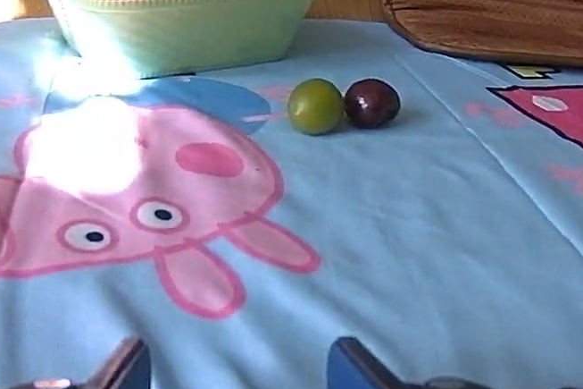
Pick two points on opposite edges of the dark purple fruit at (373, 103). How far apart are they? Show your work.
Physical size ≈ 3.2 cm
Opposite edges: (343, 107), (400, 100)
Size in pixels = √((400 - 343)² + (107 - 100)²) = 57 px
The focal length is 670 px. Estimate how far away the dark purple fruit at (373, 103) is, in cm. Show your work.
Depth = focal length · physical size / size in pixels = 670 · 3.2 / 57 = 37.6 cm
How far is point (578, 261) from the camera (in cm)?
26.0
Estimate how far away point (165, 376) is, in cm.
20.0
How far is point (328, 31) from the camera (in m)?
0.534
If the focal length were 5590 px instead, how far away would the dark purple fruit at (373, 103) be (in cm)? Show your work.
Depth = focal length · physical size / size in pixels = 5590 · 3.2 / 57 = 313.8 cm
